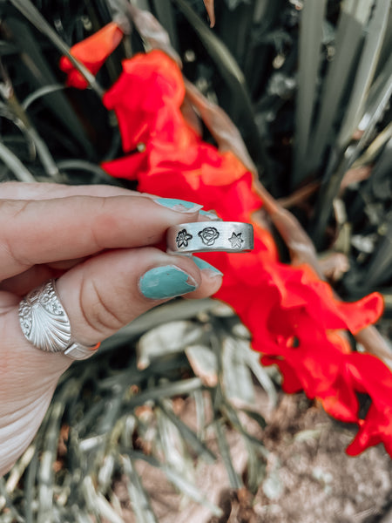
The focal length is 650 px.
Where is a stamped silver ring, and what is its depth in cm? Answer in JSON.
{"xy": [210, 237], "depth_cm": 14.9}
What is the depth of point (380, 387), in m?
0.179
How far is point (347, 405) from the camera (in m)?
0.192
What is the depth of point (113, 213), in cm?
16.4
